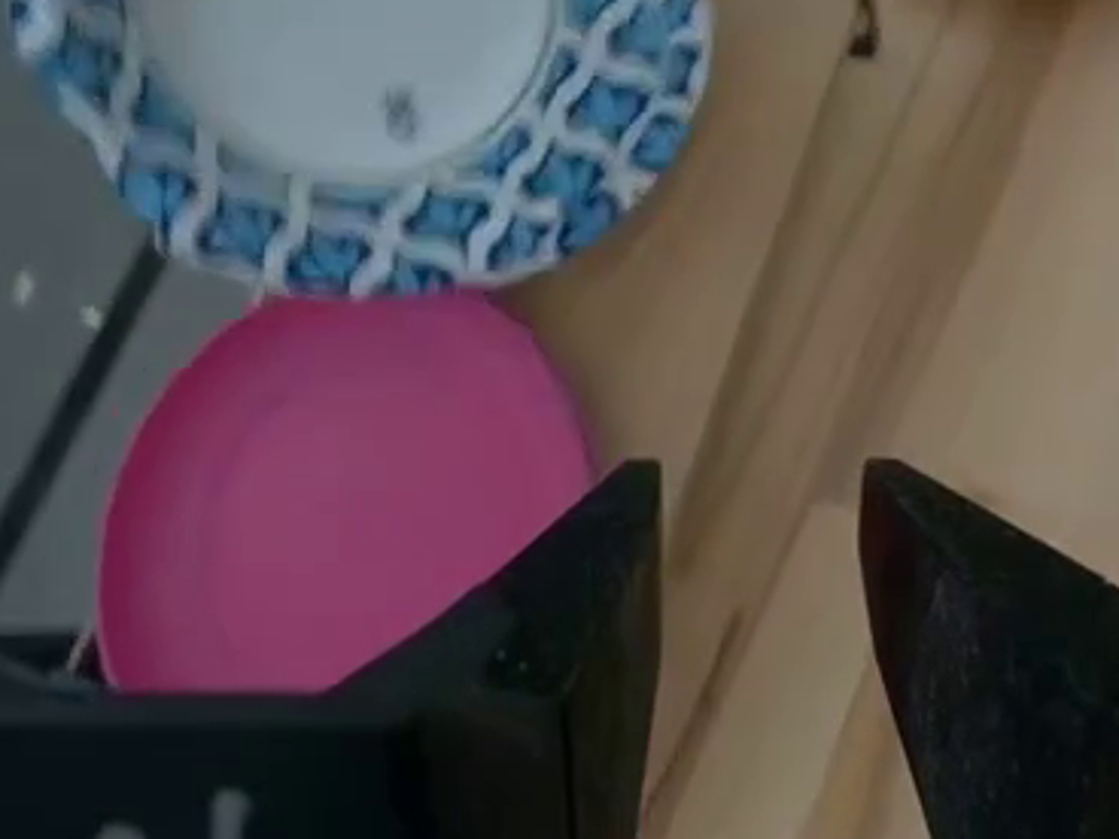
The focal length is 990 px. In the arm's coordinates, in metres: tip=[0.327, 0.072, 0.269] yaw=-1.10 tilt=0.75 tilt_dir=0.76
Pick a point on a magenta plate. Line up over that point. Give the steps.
Magenta plate: pixel (329, 500)
Where the gripper would land: (910, 651)
Gap right in the picture: about -0.204 m
Gap up in the picture: about 0.053 m
Picture right, in the arm's axes = (cos(yaw), sin(yaw)) = (cos(-1.10), sin(-1.10)) = (0.454, -0.891)
Picture up, in the arm's axes = (-sin(yaw), cos(yaw)) = (0.891, 0.454)
Move = gap right * picture right + gap up * picture up = -0.204 * (0.454, -0.891) + 0.053 * (0.891, 0.454) = (-0.045, 0.206) m
New position = tip + move = (0.327, 0.072) + (-0.045, 0.206) = (0.282, 0.278) m
Length of the move = sqrt((-0.045)^2 + 0.206^2) = 0.211 m
Lined up to begin with (within 0.02 m)? 0.211 >= 0.02, so no
